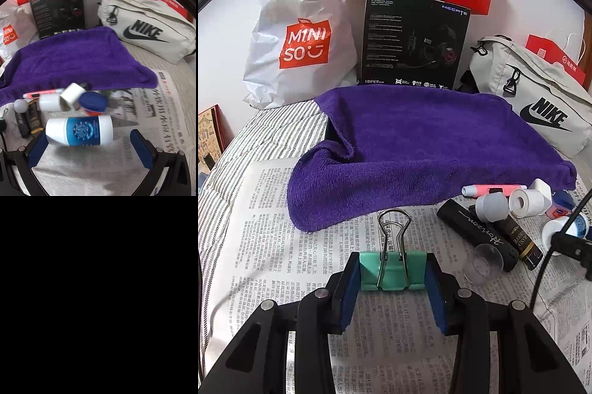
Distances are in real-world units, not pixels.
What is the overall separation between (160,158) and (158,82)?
0.158m

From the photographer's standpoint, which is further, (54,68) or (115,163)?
(54,68)

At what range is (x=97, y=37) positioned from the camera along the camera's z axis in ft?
0.800

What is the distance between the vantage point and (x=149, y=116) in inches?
5.19

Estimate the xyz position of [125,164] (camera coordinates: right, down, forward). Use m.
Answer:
(0.038, 0.085, 0.093)

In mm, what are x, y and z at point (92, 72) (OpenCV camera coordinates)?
(-7, -37, 131)

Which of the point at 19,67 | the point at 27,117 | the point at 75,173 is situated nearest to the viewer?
the point at 75,173

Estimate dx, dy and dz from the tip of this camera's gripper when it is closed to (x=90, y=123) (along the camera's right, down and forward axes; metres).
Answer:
(0.001, -0.017, -0.035)

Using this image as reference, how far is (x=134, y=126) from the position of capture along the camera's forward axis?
12.4 centimetres

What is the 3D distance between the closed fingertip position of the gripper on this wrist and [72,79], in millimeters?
77

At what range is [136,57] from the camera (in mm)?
218

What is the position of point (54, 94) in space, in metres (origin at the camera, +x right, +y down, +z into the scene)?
(-0.061, -0.005, 0.120)

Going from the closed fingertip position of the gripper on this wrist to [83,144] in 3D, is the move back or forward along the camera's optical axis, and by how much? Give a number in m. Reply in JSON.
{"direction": "back", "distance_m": 0.039}

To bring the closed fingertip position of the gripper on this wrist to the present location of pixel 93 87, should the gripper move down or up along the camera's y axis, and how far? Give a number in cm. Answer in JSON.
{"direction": "up", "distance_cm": 6.0}

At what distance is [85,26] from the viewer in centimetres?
29.0

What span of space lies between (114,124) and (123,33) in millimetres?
268

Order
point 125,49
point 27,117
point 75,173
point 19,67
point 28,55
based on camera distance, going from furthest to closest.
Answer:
point 28,55 → point 19,67 → point 125,49 → point 27,117 → point 75,173

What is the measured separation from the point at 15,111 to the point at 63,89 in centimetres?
10.7

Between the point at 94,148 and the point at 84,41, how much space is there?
28.1 centimetres

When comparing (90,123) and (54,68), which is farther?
(54,68)

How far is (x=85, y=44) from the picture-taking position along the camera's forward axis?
239 mm

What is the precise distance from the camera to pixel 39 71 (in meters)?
0.182

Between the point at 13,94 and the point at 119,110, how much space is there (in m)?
0.204

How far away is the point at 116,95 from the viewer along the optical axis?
0.152 metres

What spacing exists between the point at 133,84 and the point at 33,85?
0.172m

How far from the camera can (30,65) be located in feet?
0.651

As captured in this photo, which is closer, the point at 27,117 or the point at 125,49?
the point at 27,117
